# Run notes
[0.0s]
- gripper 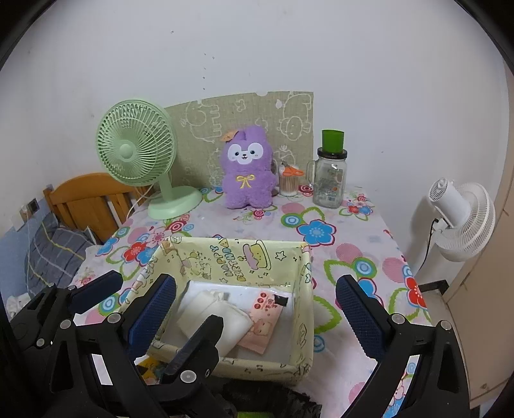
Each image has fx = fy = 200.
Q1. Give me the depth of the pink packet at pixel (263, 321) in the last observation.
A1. 23.1 cm

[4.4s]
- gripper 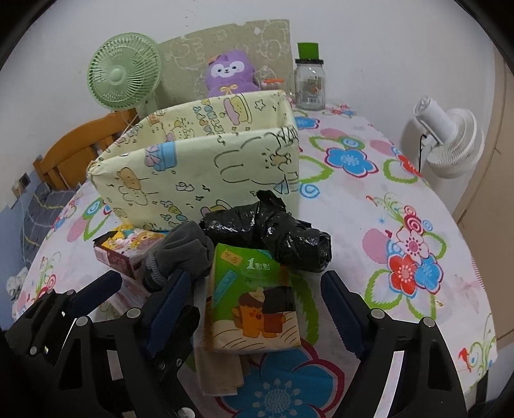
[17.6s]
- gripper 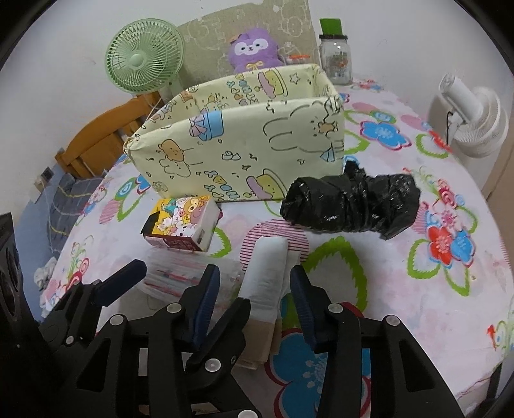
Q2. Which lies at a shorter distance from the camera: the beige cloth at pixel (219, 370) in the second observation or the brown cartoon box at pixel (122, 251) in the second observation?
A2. the beige cloth

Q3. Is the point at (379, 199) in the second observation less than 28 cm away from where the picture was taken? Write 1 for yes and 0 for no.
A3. 1

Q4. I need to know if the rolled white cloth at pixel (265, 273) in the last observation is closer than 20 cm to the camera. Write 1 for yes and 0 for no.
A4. 1

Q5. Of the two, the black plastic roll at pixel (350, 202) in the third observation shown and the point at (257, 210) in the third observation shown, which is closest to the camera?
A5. the black plastic roll at pixel (350, 202) in the third observation shown

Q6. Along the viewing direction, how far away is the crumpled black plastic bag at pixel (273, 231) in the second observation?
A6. 13.2 cm

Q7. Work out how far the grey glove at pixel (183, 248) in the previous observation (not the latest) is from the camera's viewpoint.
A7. 12.3 cm

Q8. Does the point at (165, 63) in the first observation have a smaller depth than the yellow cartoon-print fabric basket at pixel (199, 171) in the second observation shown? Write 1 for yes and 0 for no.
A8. 0

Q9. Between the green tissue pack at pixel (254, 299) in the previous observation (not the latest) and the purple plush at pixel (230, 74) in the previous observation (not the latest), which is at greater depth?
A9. the purple plush

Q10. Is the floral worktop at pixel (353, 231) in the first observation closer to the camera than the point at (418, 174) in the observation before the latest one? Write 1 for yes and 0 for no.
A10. 0

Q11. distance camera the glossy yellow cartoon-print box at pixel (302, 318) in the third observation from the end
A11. 16.0 cm

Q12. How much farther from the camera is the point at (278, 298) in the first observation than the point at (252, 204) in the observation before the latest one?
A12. 11.0 cm

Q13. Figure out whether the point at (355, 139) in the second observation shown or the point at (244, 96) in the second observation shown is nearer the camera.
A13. the point at (244, 96) in the second observation shown

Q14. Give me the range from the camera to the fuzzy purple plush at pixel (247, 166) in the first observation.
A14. 46.9 cm

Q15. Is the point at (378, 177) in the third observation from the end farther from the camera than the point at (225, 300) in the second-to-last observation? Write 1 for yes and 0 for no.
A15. 1

